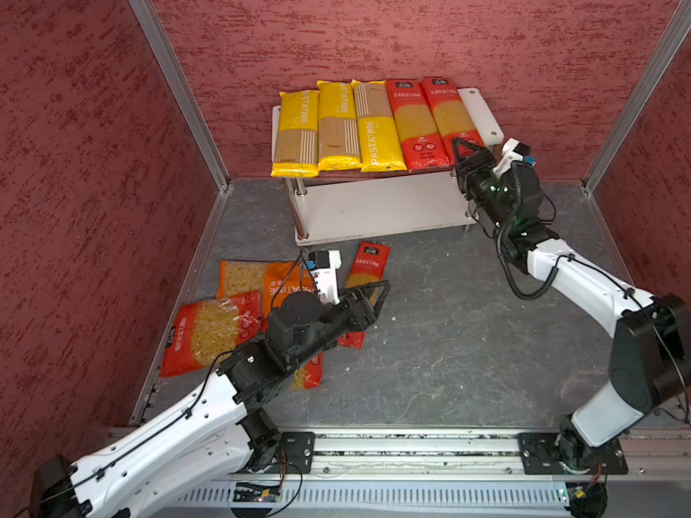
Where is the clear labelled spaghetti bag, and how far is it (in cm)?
(422, 144), 78.3 cm
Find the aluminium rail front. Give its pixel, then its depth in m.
(337, 454), 0.767 m
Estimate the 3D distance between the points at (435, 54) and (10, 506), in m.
1.13
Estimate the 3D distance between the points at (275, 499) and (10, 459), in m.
0.42
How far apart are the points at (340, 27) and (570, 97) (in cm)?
62.8
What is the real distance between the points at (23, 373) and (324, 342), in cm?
46.3
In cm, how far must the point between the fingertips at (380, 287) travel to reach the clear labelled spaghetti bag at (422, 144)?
30.0
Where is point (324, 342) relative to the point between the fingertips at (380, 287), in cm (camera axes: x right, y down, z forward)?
-8.4, 6.6, -11.0
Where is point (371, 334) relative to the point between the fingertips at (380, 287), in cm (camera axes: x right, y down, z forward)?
-2.5, 14.9, 20.1
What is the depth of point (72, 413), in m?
0.68
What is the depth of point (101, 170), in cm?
74.5
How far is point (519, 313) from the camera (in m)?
0.95
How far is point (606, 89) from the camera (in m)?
1.02
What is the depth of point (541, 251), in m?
0.61
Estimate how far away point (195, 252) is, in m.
1.12
